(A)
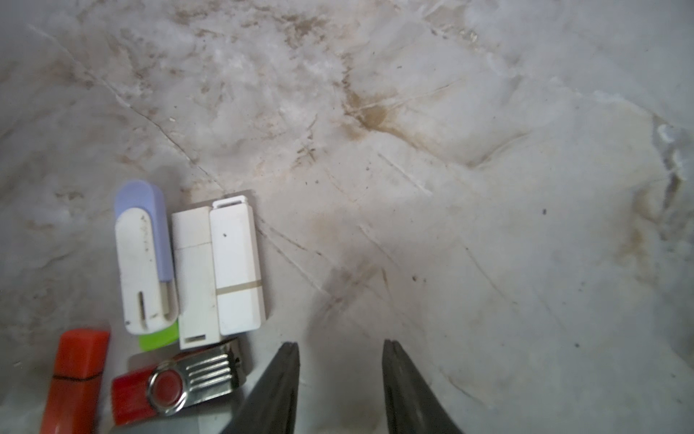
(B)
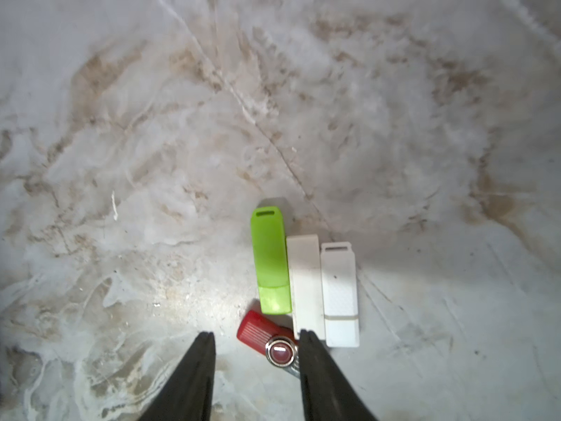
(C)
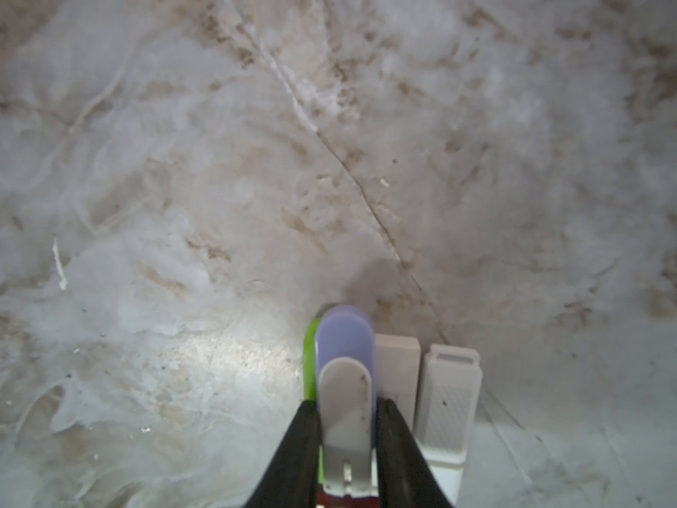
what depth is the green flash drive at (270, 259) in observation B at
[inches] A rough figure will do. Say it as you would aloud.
Five inches.
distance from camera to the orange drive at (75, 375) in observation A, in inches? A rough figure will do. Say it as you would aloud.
Four inches.
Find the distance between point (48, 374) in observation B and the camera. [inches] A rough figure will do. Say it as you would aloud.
Seven inches.
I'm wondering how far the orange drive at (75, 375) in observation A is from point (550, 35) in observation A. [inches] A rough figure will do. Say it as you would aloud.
Ten inches.
